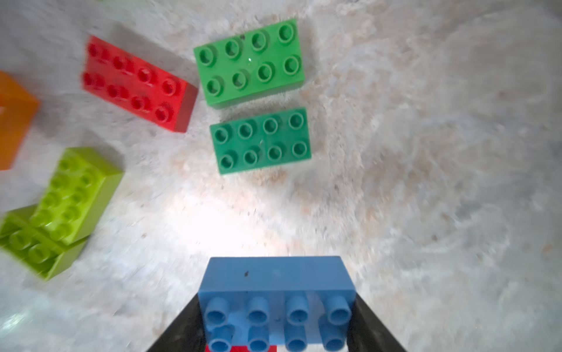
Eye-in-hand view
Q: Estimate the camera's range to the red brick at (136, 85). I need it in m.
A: That's 0.139 m.
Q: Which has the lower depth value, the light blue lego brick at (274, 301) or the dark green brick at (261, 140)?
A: The light blue lego brick is closer.
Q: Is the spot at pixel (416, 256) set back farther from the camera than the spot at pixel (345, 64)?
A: yes
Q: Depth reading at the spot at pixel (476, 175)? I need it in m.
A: It's 0.158 m away.
